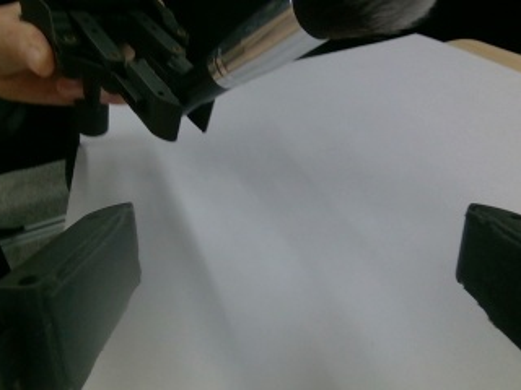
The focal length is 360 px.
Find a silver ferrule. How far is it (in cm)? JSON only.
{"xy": [271, 39], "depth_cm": 12.0}
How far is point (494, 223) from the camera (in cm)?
8.1
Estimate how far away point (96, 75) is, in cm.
17.4
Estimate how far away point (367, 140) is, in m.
0.33
